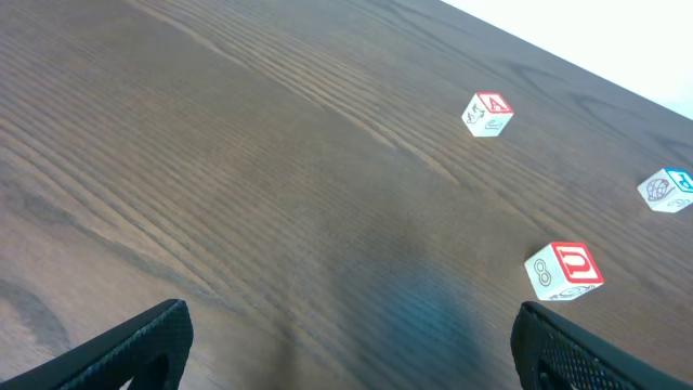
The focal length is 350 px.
### Estimate how far the block at (564, 272) sits to the left or right of the gripper tips.
0.142 m to the right

### Teleop check — nudging the hand 0.09 m forward, would it still be short of the block at (564, 272)?
Yes

